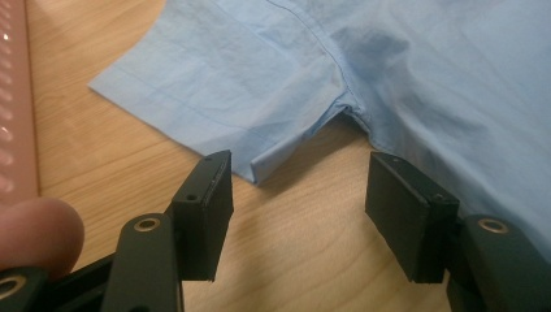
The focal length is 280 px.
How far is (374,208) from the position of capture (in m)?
0.101

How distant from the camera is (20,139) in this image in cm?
14.1

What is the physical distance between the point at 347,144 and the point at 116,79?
145 millimetres

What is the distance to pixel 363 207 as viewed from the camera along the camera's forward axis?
0.380 feet

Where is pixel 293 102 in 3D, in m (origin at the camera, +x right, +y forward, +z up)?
(0.008, 0.127, 0.024)

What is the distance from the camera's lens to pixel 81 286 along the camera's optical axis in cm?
6.1

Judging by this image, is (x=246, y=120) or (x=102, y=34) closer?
(x=246, y=120)

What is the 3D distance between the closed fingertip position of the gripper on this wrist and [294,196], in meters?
0.013

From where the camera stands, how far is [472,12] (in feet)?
0.500

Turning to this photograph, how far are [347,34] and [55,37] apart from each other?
0.692 ft

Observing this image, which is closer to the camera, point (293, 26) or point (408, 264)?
point (408, 264)

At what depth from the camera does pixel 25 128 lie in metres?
0.150

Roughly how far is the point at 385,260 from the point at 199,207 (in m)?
0.073

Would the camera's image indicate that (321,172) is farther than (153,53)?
No

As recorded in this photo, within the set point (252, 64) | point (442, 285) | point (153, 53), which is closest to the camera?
point (442, 285)

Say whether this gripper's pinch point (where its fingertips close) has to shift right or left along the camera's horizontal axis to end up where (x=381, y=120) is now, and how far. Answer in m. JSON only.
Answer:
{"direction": "right", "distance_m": 0.033}

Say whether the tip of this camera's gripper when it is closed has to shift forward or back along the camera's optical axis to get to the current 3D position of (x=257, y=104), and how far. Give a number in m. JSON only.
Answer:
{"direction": "forward", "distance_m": 0.023}

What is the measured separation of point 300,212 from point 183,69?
11.1 centimetres

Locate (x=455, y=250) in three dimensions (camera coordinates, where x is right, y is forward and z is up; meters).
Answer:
(0.043, 0.067, -0.022)

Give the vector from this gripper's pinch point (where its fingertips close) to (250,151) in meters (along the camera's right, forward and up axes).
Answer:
(-0.020, 0.006, 0.009)

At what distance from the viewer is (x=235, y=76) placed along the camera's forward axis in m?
0.156

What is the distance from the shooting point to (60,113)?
0.541ft

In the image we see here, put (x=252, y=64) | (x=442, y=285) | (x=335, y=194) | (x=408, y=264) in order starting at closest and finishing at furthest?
(x=408, y=264) → (x=442, y=285) → (x=335, y=194) → (x=252, y=64)

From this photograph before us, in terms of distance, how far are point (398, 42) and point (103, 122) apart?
0.156m

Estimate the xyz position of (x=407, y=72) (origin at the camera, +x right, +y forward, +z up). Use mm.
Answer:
(51, 108, 32)

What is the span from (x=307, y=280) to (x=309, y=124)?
0.059m

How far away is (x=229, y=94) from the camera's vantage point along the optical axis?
0.147m
